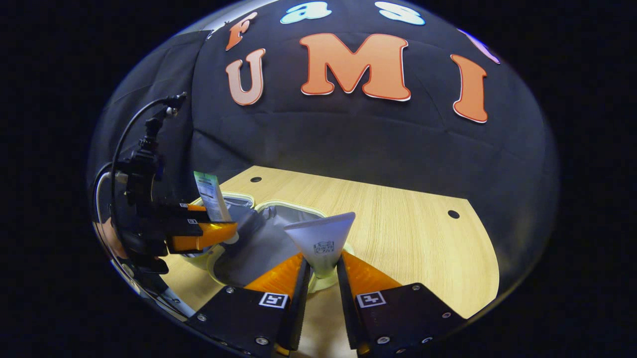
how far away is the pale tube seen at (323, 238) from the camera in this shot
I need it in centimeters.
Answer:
Estimated at 9.9cm.
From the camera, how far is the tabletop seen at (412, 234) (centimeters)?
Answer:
The camera is 38.5cm from the tabletop seen at (412, 234).
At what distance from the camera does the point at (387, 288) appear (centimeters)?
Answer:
7.1cm from the camera.
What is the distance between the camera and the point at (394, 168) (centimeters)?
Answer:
54.8cm.
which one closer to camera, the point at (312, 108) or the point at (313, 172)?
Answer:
Going with the point at (312, 108).
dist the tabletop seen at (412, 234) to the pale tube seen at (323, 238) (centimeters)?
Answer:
Looks like 40.7cm.
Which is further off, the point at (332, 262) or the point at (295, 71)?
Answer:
The farther one is the point at (295, 71).
